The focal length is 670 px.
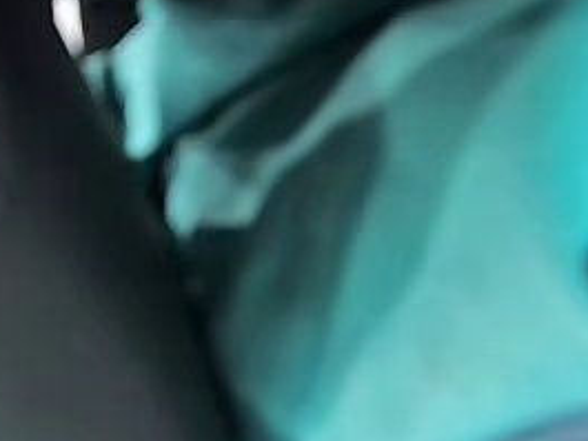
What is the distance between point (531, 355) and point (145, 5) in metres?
0.071

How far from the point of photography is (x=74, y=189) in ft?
0.209

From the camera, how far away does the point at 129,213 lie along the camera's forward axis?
71 mm

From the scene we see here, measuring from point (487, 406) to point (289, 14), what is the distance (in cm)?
5.1

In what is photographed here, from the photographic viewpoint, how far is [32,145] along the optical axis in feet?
0.193

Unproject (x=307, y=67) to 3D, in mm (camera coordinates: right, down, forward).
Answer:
(2, -20, 86)

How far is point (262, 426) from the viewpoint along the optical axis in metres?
0.086

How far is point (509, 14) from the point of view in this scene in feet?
0.242

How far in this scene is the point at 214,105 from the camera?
9.2 cm

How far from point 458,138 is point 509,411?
0.028 metres

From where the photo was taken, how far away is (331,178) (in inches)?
3.09

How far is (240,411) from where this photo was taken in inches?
3.48

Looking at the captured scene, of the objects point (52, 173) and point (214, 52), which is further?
point (214, 52)

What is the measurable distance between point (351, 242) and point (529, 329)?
2.0 cm

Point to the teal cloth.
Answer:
[504,236]

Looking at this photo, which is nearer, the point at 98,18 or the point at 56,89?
the point at 56,89

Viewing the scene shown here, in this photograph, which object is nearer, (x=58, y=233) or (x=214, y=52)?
(x=58, y=233)

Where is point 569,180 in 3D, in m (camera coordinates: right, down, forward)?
(0.028, -0.004, 0.072)
